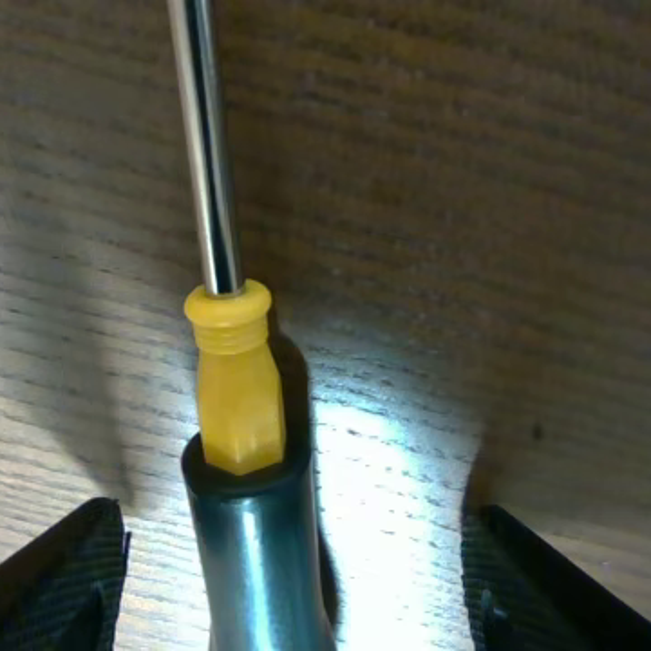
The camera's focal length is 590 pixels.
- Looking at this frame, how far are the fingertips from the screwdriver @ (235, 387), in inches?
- About 1.3 inches from the screwdriver @ (235, 387).
